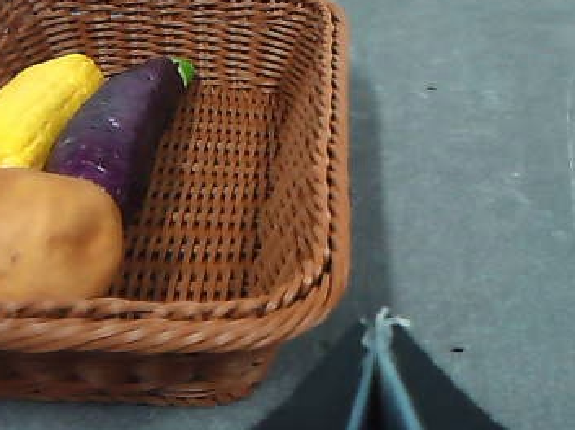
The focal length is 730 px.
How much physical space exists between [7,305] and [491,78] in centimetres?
36.8

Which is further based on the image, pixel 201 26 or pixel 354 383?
pixel 201 26

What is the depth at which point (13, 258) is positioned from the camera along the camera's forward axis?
9.21 inches

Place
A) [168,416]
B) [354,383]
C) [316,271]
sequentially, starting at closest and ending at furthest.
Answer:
[354,383]
[316,271]
[168,416]

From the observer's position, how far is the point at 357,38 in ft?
1.766

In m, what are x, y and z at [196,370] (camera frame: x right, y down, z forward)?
(-0.029, 0.050, 0.242)

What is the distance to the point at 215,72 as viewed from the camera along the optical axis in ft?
1.439

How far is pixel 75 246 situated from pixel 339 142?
106 millimetres

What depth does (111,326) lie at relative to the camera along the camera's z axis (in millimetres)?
210

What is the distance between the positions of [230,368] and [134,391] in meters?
0.037

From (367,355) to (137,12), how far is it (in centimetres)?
35.9

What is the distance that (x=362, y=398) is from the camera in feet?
0.327

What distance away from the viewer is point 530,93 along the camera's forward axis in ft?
1.549

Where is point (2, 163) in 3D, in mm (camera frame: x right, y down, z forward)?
(-106, -20, 295)

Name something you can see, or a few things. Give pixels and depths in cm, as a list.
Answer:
- basket (266, 83): 43.9 cm
- yellow corn (18, 114): 31.9 cm
- purple eggplant (119, 126): 31.9 cm

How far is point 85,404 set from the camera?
10.50 inches

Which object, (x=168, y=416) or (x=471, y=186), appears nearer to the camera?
(x=168, y=416)

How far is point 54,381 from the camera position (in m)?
0.252
